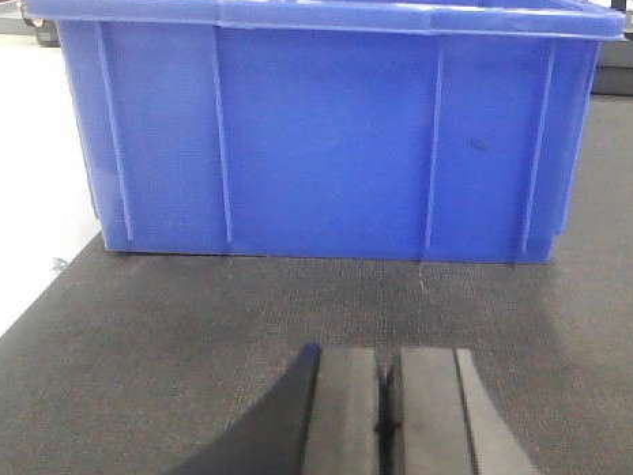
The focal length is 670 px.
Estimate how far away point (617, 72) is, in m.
1.001
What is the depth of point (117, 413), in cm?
31.7
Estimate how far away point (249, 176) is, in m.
0.440
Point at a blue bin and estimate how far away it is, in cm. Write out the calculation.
Location: (324, 116)
Opposite edges: (73, 102), (584, 117)
Size in the image = √((584 − 73)² + (117 − 102)²) = 511 px
Actual size ≈ 31.8 cm
Depth = focal length × actual size ÷ size in the image = 670 × 31.8 ÷ 511 = 41.7 cm
